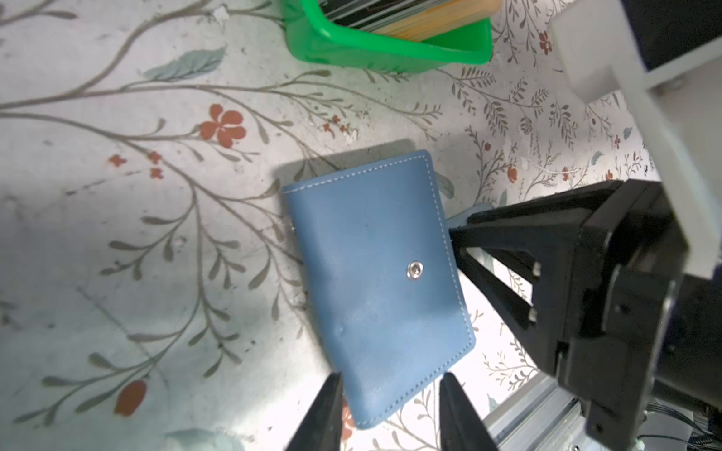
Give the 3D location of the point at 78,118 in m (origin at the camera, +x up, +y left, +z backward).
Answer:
(0.031, 0.086, -0.102)

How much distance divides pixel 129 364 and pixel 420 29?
171mm

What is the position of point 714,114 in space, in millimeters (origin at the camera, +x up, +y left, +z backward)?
(31, -104, -79)

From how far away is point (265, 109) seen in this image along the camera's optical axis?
0.129 meters

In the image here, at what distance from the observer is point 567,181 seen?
25.8cm

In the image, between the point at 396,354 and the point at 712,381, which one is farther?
the point at 396,354

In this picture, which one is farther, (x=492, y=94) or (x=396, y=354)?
(x=492, y=94)

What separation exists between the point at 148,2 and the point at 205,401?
0.133 m

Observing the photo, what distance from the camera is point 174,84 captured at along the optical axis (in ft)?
0.371

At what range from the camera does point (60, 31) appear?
0.325ft

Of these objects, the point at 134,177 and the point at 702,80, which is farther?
the point at 134,177

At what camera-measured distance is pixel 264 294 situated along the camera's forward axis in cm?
12.9

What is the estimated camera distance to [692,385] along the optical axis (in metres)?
0.091

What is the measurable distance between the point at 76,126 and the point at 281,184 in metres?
0.063

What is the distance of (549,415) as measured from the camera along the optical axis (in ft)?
0.801

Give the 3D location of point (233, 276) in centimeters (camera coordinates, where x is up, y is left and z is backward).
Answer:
(-1.8, 4.8, -12.4)

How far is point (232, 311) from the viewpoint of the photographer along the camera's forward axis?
0.124m

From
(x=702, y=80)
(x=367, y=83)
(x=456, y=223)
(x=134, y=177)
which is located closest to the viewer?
(x=702, y=80)

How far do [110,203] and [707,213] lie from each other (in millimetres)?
180

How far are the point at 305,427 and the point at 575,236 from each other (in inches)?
4.03

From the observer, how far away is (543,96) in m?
0.237

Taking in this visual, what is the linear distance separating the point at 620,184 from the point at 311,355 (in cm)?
16.2

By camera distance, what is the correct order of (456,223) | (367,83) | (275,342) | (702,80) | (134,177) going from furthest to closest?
(456,223), (367,83), (275,342), (134,177), (702,80)
